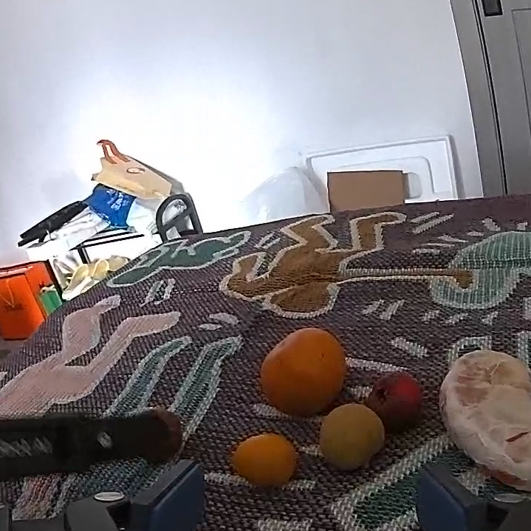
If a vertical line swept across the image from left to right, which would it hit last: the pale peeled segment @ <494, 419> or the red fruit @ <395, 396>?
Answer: the pale peeled segment
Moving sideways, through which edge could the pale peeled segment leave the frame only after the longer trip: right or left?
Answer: left
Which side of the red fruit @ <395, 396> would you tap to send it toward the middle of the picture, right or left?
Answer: right
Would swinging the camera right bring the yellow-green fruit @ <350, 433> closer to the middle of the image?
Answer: yes
